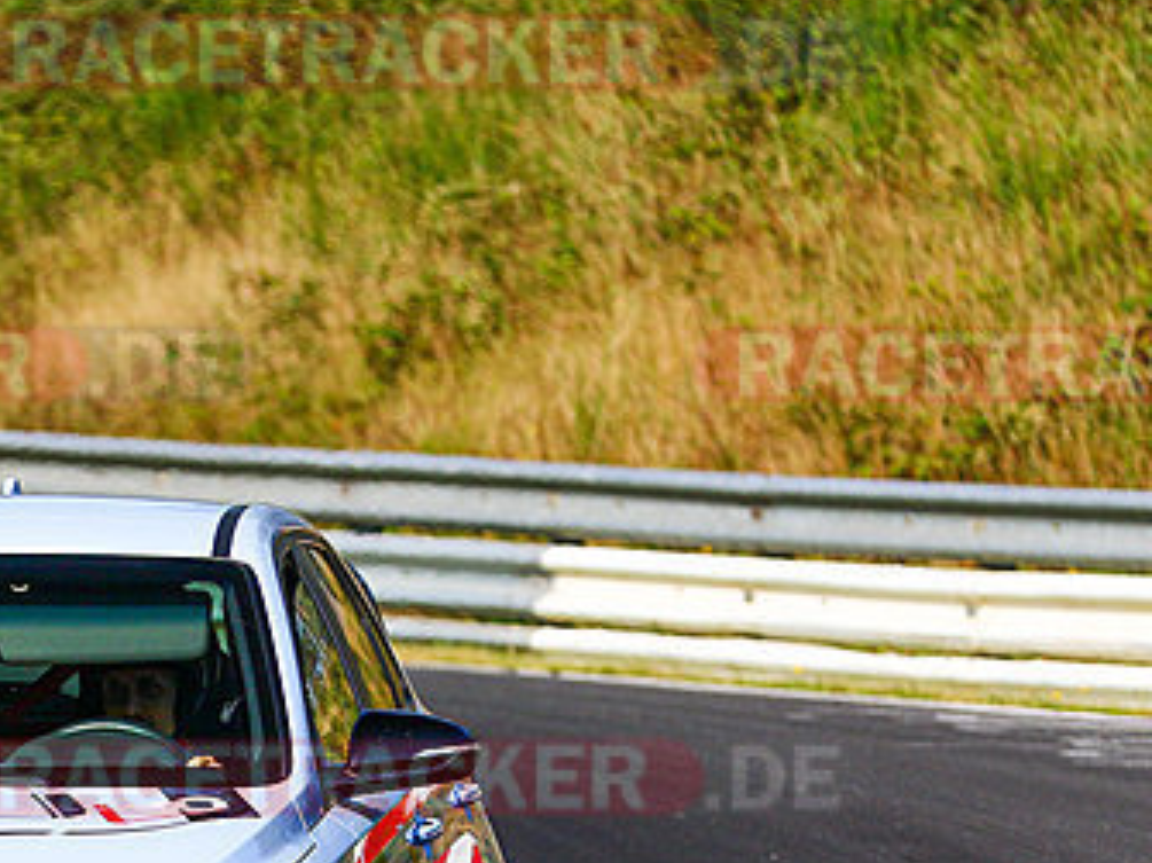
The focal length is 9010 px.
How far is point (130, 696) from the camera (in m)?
18.937
